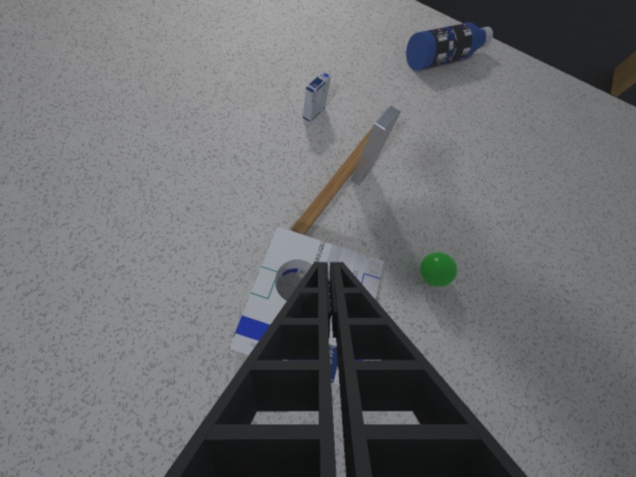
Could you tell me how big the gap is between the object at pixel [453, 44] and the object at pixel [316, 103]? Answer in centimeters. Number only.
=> 18
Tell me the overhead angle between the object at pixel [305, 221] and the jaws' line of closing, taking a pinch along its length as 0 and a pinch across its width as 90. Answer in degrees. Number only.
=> 56
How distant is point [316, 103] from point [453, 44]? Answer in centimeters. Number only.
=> 26
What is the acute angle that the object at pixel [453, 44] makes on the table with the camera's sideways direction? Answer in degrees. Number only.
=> 25
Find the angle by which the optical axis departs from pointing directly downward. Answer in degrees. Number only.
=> 23
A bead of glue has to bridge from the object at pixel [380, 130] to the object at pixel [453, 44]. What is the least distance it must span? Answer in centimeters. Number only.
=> 21
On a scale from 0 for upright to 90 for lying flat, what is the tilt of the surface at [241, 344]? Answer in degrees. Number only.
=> 90
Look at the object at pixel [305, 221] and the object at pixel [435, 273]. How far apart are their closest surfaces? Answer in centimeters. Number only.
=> 13
